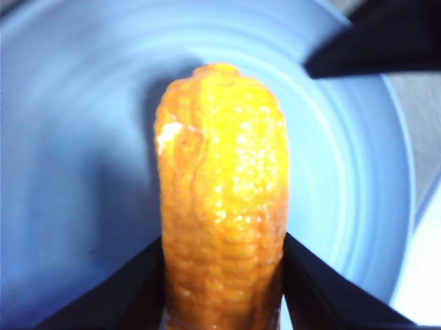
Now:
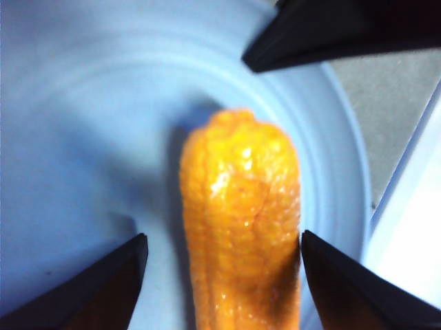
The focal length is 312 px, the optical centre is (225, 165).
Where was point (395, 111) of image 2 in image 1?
[425, 141]
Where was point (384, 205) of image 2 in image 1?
[411, 236]
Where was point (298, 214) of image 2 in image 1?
moved
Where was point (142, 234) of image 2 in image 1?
on the gripper
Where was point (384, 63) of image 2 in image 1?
[417, 92]
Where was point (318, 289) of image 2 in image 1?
on the gripper
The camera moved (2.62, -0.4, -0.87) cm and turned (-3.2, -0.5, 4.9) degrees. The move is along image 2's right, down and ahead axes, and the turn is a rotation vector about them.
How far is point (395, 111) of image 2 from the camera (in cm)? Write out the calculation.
In image 1: (425, 141)
Lens distortion: small
Corrected for the turn = (425, 141) rotated by (3.2, 0.5, -4.9) degrees = (427, 106)
Parallax in x = 427 - 395 = 32 px
Pixels from centre = 427 - 225 = 202 px
Depth = (focal length × move right - pixels from centre × move ahead) / parallax = (312 × 2.62 - 202 × (-0.87)) / 32 = (817.44 - (-175.74)) / 32 = 993.18 / 32 = 31.0 cm
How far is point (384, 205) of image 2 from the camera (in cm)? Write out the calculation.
In image 1: (411, 236)
Lens distortion: small
Corrected for the turn = (411, 236) rotated by (3.2, 0.5, -4.9) degrees = (418, 202)
Parallax in x = 418 - 384 = 34 px
Pixels from centre = 418 - 225 = 193 px
Depth = (focal length × move right - pixels from centre × move ahead) / parallax = (312 × 2.62 - 193 × (-0.87)) / 34 = (817.44 - (-167.91)) / 34 = 985.35 / 34 = 29.0 cm
